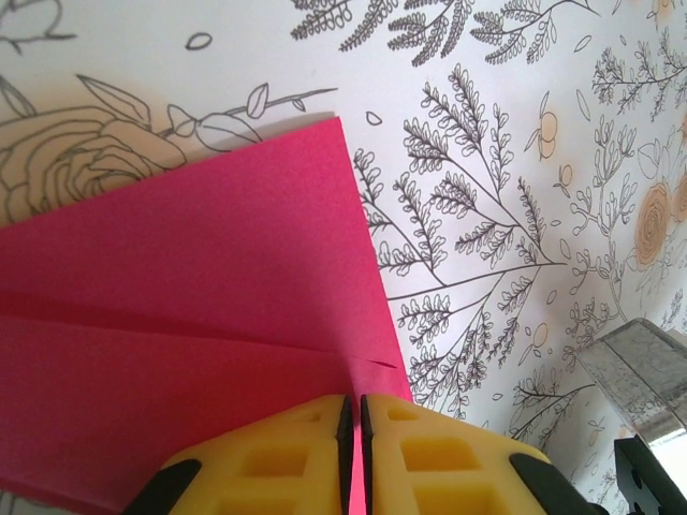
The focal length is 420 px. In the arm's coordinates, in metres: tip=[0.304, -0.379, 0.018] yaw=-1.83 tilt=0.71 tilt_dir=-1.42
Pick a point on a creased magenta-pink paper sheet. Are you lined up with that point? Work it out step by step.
Creased magenta-pink paper sheet: at (142, 290)
Spot straight below the gripper: (350, 407)
Gap right in the image: about -0.040 m
Gap up in the image: about 0.035 m
Image right, in the arm's axes = (cos(yaw), sin(yaw)) = (cos(-1.83), sin(-1.83)) = (-0.256, -0.967)
Image up, in the arm's axes = (-sin(yaw), cos(yaw)) = (0.967, -0.256)
Move = gap right * image right + gap up * image up = -0.040 * (-0.256, -0.967) + 0.035 * (0.967, -0.256) = (0.044, 0.030) m
Target = tip + move = (0.304, -0.379) + (0.044, 0.030) = (0.348, -0.349) m
Length of the move = sqrt(0.044^2 + 0.030^2) = 0.053 m
Lined up (within 0.02 m)? 0.053 >= 0.02, so no
